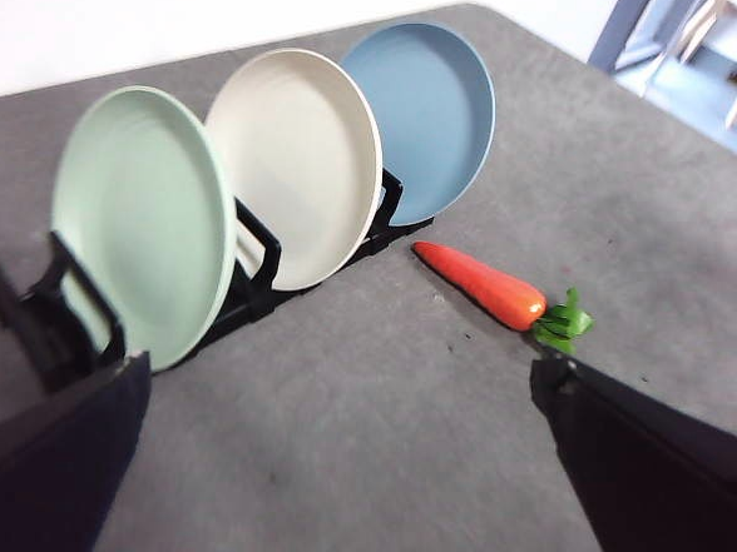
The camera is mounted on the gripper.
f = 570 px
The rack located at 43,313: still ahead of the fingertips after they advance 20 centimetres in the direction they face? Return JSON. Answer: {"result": true}
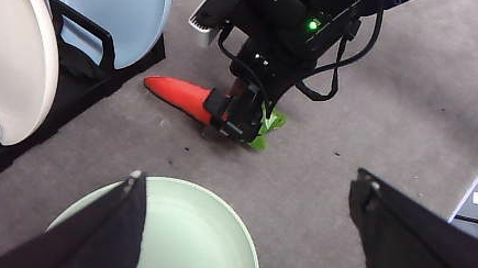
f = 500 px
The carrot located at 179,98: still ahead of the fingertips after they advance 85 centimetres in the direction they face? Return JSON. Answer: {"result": false}
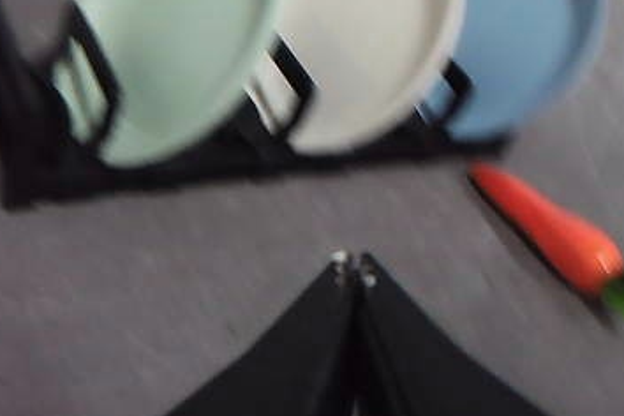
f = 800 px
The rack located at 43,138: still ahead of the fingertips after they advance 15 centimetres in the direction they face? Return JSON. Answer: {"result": true}
